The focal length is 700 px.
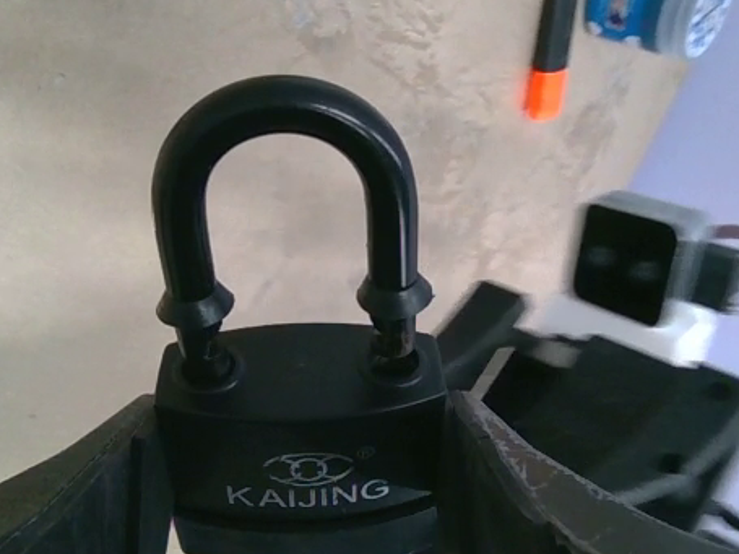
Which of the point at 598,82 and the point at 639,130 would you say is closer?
the point at 598,82

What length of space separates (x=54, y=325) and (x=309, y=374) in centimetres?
17.8

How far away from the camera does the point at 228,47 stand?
270 mm

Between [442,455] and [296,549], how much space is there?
3.1 cm

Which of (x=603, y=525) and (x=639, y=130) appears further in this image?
(x=639, y=130)

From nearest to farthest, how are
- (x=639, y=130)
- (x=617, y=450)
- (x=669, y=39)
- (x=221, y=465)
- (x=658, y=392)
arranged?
(x=221, y=465), (x=617, y=450), (x=658, y=392), (x=669, y=39), (x=639, y=130)

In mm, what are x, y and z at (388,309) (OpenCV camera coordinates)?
(3, 6, 118)

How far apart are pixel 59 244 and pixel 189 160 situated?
0.176 meters

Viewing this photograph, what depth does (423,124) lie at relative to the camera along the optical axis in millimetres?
388

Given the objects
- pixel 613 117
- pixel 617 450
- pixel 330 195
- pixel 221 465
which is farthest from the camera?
pixel 613 117

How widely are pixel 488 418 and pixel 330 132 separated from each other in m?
0.057

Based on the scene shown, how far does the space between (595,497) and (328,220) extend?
286mm

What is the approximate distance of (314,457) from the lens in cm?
12.0

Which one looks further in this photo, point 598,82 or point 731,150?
point 731,150

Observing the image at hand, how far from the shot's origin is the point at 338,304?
407 mm

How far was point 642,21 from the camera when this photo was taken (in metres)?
0.441

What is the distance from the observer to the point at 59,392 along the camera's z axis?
11.09 inches

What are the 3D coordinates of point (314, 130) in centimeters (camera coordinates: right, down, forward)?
(-0.8, -2.1, 10.1)

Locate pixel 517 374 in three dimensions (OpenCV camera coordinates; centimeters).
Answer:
(5.2, 3.5, 25.0)

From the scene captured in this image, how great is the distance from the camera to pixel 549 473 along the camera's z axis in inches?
3.82

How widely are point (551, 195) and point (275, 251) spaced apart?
0.294 m

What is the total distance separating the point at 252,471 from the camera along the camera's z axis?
120 millimetres

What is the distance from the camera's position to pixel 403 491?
0.414 feet
